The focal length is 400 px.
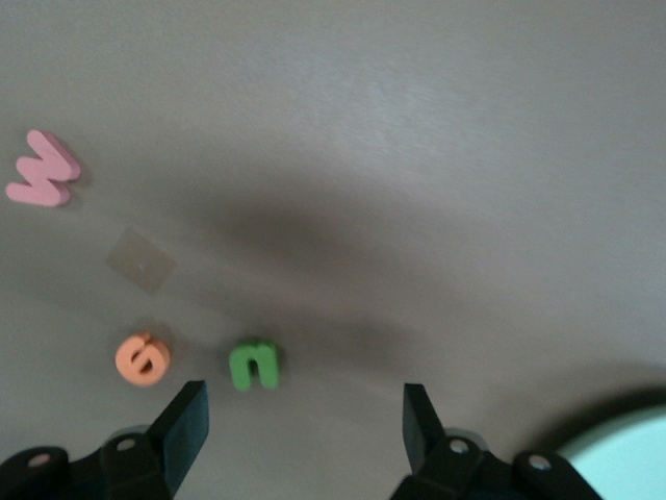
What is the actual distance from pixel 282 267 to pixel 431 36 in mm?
128

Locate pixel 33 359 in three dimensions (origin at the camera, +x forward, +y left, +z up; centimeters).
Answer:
(21.6, 16.4, -5.9)

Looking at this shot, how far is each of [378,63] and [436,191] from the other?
0.065 metres

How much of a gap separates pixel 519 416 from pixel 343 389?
0.097 meters

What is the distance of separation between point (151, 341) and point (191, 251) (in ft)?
0.175

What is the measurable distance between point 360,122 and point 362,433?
165 mm

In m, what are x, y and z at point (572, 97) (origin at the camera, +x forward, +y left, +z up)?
(0.185, -0.110, 0.071)

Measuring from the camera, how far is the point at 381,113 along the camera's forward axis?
188 mm

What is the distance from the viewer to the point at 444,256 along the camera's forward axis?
0.201 m

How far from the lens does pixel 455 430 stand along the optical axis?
0.221m

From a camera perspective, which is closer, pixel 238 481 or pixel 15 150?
pixel 15 150

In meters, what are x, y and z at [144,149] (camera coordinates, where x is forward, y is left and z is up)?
(0.192, 0.092, 0.049)

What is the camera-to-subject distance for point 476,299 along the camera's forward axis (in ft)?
0.674

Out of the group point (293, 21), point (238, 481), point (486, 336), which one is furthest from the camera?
point (238, 481)

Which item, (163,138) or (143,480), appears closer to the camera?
(143,480)

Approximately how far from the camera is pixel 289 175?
194 mm

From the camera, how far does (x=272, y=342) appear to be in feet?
0.695

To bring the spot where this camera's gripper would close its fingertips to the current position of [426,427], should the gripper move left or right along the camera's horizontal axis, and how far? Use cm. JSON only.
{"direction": "right", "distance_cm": 3.8}

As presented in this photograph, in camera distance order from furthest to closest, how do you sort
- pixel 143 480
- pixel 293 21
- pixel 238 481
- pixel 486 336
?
pixel 238 481 → pixel 486 336 → pixel 293 21 → pixel 143 480

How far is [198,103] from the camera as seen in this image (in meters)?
0.188

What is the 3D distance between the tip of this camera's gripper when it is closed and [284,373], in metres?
0.055

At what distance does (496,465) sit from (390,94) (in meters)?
0.153

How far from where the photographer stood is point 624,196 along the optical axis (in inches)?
7.63

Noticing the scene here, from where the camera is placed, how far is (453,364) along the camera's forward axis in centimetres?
21.3

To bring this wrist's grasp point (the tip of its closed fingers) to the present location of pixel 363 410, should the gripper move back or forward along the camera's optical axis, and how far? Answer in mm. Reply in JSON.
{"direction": "forward", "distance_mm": 56}

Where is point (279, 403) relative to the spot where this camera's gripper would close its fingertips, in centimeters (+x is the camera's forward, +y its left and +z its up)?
(5.6, 2.0, -2.3)
